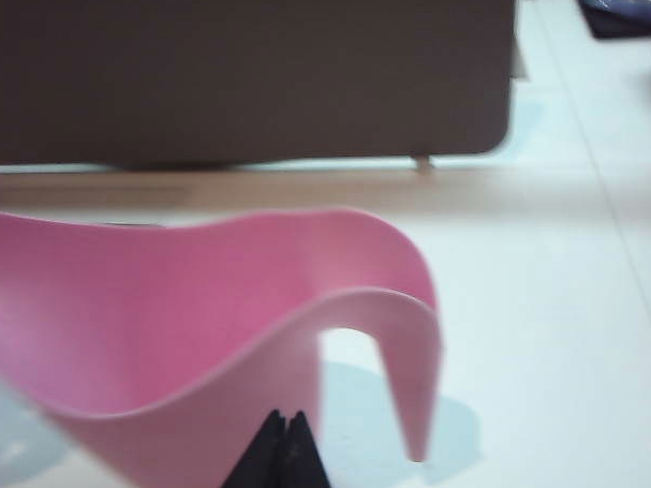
Q1. Can you measure pixel x=54, y=239 to pixel x=647, y=427? Answer in mm. Return JSON.
A1. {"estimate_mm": 398}

Q2. Can you measure pixel x=193, y=245 to pixel x=489, y=257? Answer in mm. Return JSON.
A2. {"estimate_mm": 316}

Q3. Can you measure pixel x=171, y=159 to pixel x=629, y=398? Answer in mm. Return JSON.
A3. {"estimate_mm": 606}

Q4. Which is nearest the camera out of pixel x=193, y=245 and pixel x=171, y=159? Return JSON.
A4. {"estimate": "pixel x=193, y=245"}

Q5. Distance of pixel x=54, y=239 from the lens? Answer in mm. Return JSON.
A5. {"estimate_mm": 262}

